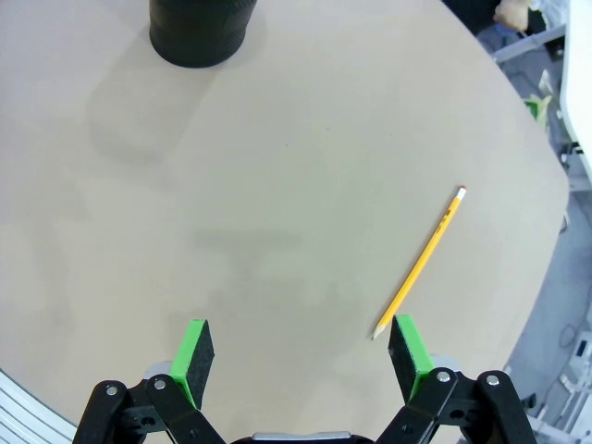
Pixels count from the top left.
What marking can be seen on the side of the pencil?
Small dark printed markings
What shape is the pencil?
Long, thin and straight
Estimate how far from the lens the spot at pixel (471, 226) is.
Approximately 0.338 metres
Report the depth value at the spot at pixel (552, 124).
Approximately 1.826 metres
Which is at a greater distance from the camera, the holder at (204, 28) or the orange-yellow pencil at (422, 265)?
The orange-yellow pencil
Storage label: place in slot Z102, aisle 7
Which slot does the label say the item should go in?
The label says it should go in slot Z102.
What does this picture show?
A robot gripper with green-edged fingers is above a pale table that holds a yellow pencil and a black round container.
